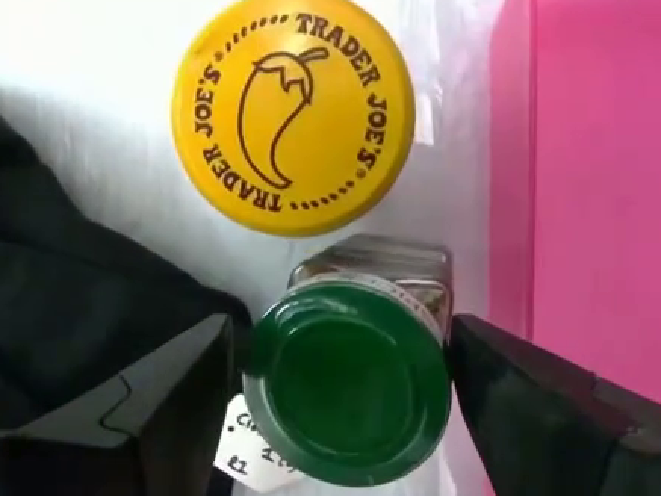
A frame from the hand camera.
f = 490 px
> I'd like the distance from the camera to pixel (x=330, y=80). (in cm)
9.8 centimeters
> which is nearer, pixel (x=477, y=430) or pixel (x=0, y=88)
pixel (x=477, y=430)
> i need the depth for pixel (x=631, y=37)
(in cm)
20.4 centimeters
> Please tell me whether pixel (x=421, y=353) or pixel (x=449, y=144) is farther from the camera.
pixel (x=449, y=144)
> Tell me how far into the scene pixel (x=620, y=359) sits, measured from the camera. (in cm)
22.5 centimeters
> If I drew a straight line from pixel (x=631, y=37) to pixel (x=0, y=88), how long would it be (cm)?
27.6 centimeters
